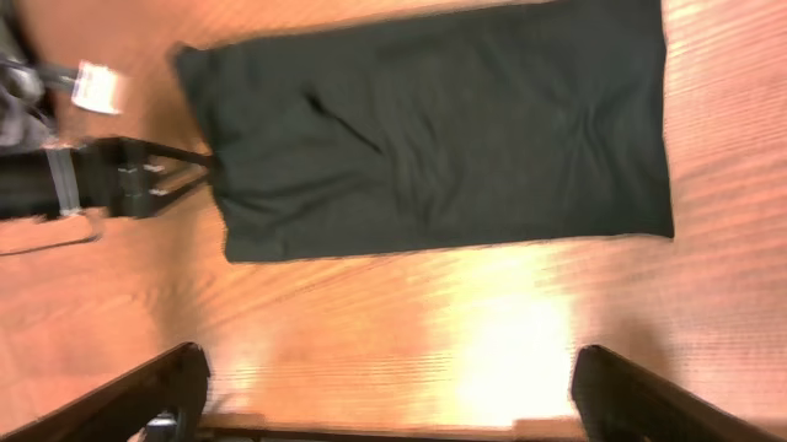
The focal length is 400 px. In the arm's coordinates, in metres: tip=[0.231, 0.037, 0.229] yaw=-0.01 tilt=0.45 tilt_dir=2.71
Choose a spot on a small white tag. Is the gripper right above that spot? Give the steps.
Small white tag: at (100, 85)
Going straight down, the gripper lands at: (518, 193)
Gap right in the picture ~ -0.338 m
Gap up in the picture ~ 0.085 m
Picture right, in the arm's axes = (cos(yaw), sin(yaw)) = (cos(-0.01), sin(-0.01)) = (1.000, -0.010)
Picture up, in the arm's axes = (-sin(yaw), cos(yaw)) = (0.010, 1.000)
Move = gap right * picture right + gap up * picture up = -0.338 * (1.000, -0.010) + 0.085 * (0.010, 1.000) = (-0.337, 0.088) m
Target = tip + move = (0.231, 0.037) + (-0.337, 0.088) = (-0.106, 0.125) m
Length of the move = sqrt((-0.337)**2 + 0.088**2) = 0.348 m
Lined up (within 0.02 m)? 0.348 >= 0.02, so no
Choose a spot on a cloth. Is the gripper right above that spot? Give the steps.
Cloth: at (449, 129)
Going straight down, the gripper lands at: (518, 193)
Gap right in the picture ~ -0.057 m
Gap up in the picture ~ 0.047 m
Picture right, in the arm's axes = (cos(yaw), sin(yaw)) = (cos(-0.01), sin(-0.01)) = (1.000, -0.010)
Picture up, in the arm's axes = (-sin(yaw), cos(yaw)) = (0.010, 1.000)
Move = gap right * picture right + gap up * picture up = -0.057 * (1.000, -0.010) + 0.047 * (0.010, 1.000) = (-0.057, 0.048) m
Target = tip + move = (0.231, 0.037) + (-0.057, 0.048) = (0.174, 0.085) m
Length of the move = sqrt((-0.057)**2 + 0.048**2) = 0.075 m
Lined up (within 0.02 m)? 0.075 >= 0.02, so no
